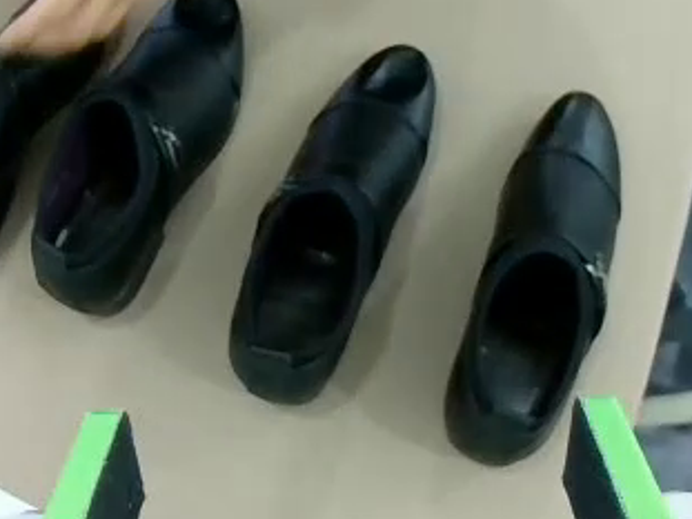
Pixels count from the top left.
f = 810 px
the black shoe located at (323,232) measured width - 7.3 cm
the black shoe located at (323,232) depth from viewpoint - 52.3 cm
